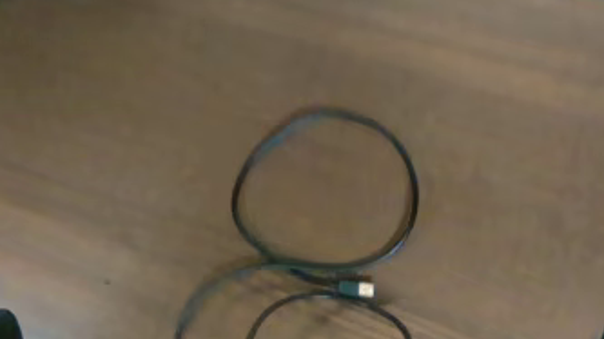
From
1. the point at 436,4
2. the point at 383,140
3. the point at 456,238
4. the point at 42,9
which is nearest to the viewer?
the point at 456,238

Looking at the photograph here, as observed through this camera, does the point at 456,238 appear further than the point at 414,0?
No

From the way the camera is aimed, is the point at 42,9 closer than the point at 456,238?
No

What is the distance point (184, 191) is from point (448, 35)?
0.325 metres

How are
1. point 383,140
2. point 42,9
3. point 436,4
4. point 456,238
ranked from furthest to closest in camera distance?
point 42,9 > point 436,4 > point 383,140 > point 456,238

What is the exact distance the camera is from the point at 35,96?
0.678 m

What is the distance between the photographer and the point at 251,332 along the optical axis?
21.62 inches

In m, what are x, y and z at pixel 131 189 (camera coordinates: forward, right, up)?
(0.620, -0.177, -0.020)

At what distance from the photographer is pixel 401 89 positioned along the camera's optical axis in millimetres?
611

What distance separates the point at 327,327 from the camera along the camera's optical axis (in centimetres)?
54.4

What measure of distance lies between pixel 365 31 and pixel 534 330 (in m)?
0.343

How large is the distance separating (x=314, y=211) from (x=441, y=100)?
173 mm

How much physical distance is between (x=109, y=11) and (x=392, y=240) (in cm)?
43.4

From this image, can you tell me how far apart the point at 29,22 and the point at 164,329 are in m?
0.417

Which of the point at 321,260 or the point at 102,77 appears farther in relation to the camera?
the point at 102,77

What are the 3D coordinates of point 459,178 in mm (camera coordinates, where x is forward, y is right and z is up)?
(570, 153, -8)

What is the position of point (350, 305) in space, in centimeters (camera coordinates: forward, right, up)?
(54.7, 4.5, -12.4)

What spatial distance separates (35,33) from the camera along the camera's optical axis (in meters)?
0.710

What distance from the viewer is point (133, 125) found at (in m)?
0.646

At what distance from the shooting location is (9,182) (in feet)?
2.121

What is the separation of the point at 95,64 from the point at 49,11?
0.107 metres

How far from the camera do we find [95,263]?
600 mm

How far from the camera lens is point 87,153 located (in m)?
0.644
